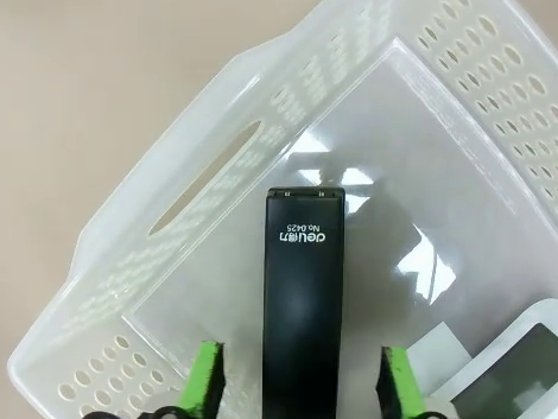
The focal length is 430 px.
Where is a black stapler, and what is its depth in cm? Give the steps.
Position in the image: (302, 334)
Edge pixels: (262, 334), (339, 335)
Span in the image = √((339 - 262)² + (335 - 334)²) = 77 px
Physical span ≈ 2.8 cm
Depth = focal length × physical span / span in the image = 430 × 2.8 / 77 = 15.6 cm
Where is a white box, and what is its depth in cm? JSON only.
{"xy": [543, 386], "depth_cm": 12.8}
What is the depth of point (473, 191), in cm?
16.7
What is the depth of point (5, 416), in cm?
26.4
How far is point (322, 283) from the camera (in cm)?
14.7
